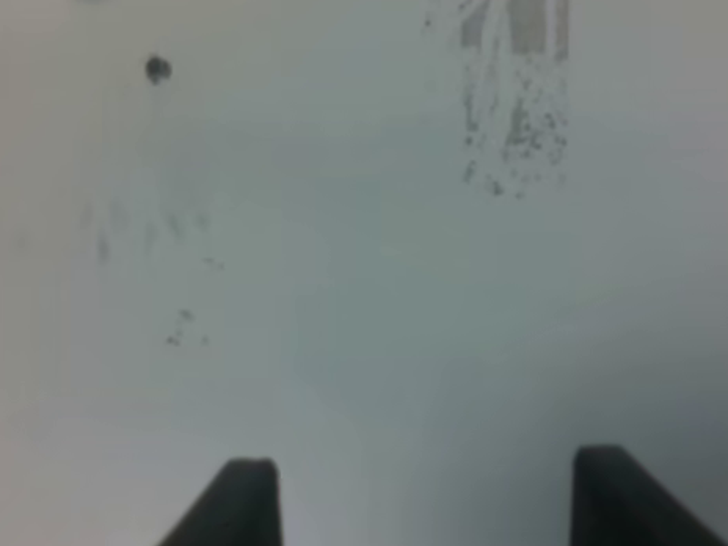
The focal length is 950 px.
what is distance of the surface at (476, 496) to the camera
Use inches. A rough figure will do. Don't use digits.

thirteen inches

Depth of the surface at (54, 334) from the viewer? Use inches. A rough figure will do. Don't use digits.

fourteen inches

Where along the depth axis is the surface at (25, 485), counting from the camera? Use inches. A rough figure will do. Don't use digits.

thirteen inches

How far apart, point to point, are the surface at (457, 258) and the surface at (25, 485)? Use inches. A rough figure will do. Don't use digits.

seven inches

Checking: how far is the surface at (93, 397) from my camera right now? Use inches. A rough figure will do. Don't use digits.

fourteen inches

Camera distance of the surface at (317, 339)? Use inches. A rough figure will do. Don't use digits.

fourteen inches

